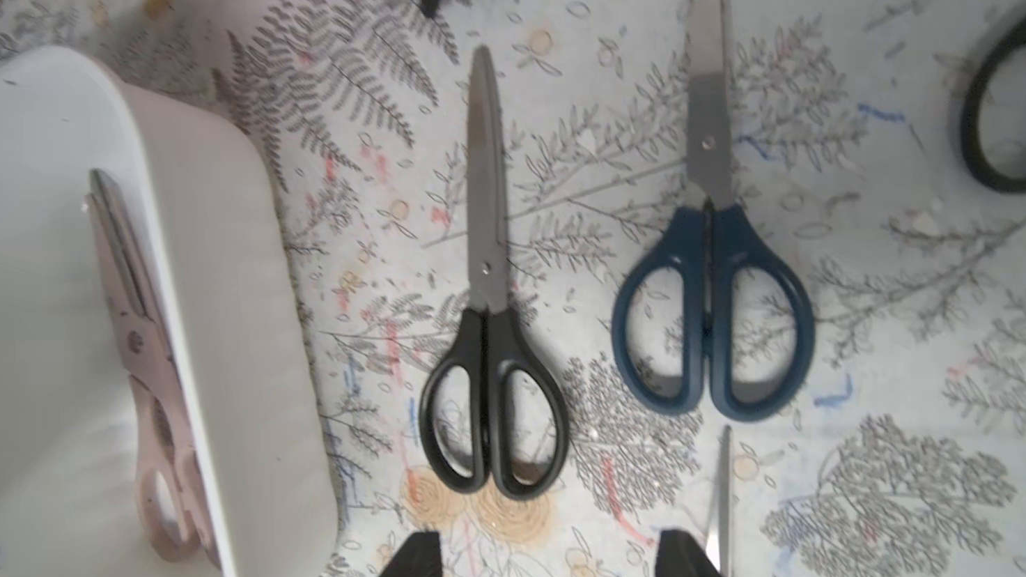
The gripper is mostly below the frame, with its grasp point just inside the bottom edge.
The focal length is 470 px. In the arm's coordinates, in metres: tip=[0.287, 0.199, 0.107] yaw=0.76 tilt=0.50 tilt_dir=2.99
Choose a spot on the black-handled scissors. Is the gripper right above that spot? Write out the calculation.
Black-handled scissors: pixel (490, 306)
Going straight down, the gripper lands at: (628, 410)
Error right in the image ≈ -0.056 m
Error up in the image ≈ 0.037 m
Image right, in the arm's axes = (cos(yaw), sin(yaw)) = (cos(0.76), sin(0.76)) = (0.725, 0.689)
Image up, in the arm's axes = (-sin(yaw), cos(yaw)) = (-0.689, 0.725)
Move = error right * image right + error up * image up = -0.056 * (0.725, 0.689) + 0.037 * (-0.689, 0.725) = (-0.066, -0.012) m
Target = tip + move = (0.287, 0.199) + (-0.066, -0.012) = (0.221, 0.187) m
Length of the move = sqrt((-0.066)^2 + (-0.012)^2) = 0.067 m
Lined up (within 0.02 m)? 0.067 >= 0.02, so no
